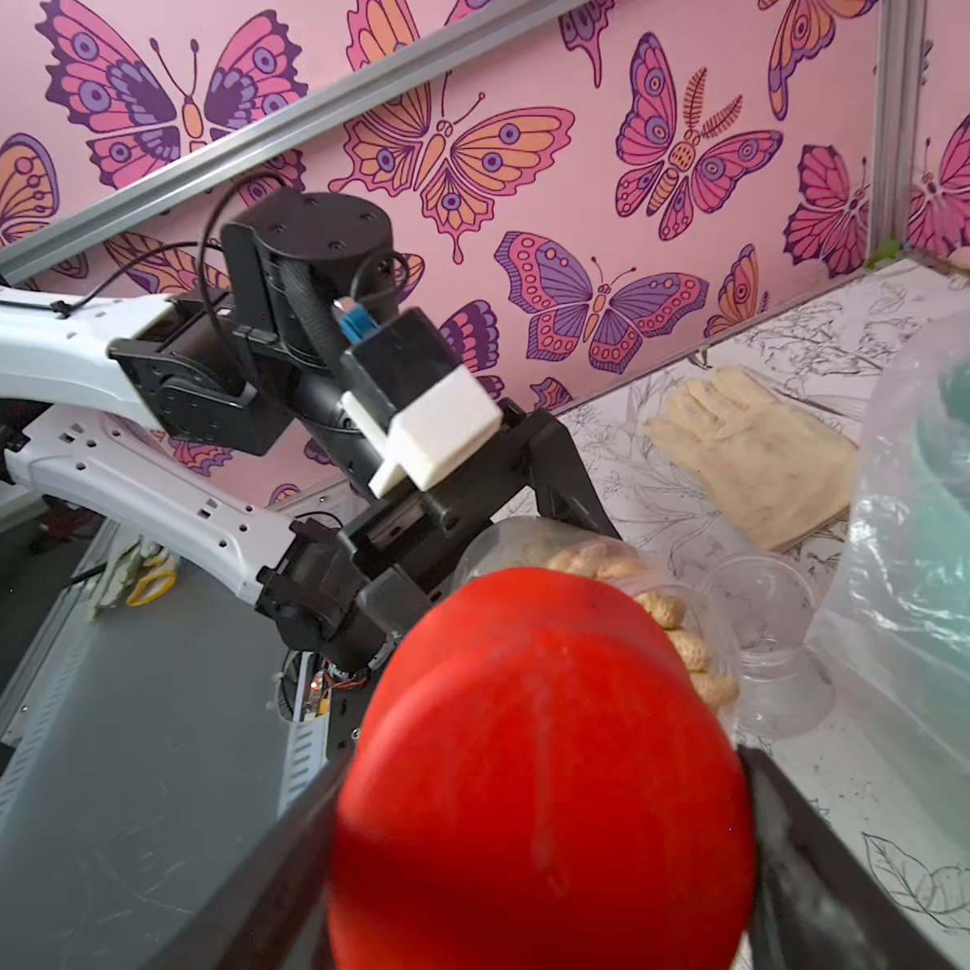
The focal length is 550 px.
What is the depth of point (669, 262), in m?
0.72
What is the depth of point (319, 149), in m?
0.57
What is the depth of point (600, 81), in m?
0.59
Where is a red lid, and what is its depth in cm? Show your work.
Position in the image: (546, 820)
Edges: (351, 769), (740, 769)
Apparent size = 740 - 351 = 389 px
Actual size ~ 5.9 cm
Distance = focal length * actual size / apparent size = 550 * 5.9 / 389 = 8.3 cm
